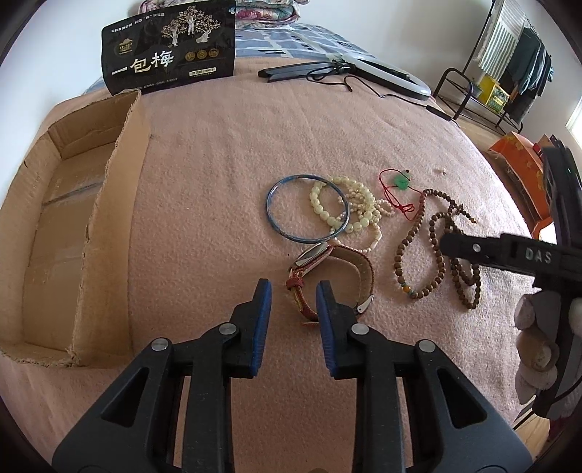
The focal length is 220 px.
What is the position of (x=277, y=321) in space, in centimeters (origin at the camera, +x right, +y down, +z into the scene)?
(-0.9, 5.9, 13.5)

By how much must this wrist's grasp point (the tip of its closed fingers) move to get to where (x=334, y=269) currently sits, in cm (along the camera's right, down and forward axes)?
(3.1, -0.6, 2.9)

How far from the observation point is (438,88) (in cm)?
129.6

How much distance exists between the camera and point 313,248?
148 mm

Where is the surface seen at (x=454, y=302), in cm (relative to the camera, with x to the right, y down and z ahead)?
(14.7, 6.6, 15.7)

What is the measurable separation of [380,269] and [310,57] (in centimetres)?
55.9

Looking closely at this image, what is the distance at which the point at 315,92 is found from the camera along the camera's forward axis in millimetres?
309

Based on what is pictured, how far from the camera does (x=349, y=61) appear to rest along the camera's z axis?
40.0cm

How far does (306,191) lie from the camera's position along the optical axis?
0.194 metres

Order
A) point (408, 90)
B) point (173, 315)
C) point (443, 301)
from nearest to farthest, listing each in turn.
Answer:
point (173, 315) → point (443, 301) → point (408, 90)

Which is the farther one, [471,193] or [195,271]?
[471,193]

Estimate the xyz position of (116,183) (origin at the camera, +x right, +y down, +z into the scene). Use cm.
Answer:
(-12.2, -3.2, 11.9)

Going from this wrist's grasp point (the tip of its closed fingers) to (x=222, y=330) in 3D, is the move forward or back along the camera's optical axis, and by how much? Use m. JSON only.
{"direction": "back", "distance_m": 0.055}

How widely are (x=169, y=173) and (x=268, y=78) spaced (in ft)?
0.828

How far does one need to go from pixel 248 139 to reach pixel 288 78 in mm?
199

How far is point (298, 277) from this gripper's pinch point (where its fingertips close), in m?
0.010

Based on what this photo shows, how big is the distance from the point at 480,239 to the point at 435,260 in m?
0.063

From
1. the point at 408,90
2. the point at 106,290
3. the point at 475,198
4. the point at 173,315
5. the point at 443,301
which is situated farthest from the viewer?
the point at 408,90

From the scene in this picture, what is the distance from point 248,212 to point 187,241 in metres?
0.053

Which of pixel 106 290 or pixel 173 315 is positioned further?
pixel 173 315

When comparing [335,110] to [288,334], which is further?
[335,110]

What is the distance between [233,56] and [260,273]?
35.5 centimetres

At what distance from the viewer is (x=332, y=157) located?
224 mm

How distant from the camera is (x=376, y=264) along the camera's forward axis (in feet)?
0.547

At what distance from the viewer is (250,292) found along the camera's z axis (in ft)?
0.468

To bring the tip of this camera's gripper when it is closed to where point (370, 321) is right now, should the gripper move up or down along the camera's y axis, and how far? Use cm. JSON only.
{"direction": "down", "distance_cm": 3.0}

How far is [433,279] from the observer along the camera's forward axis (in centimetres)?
16.6
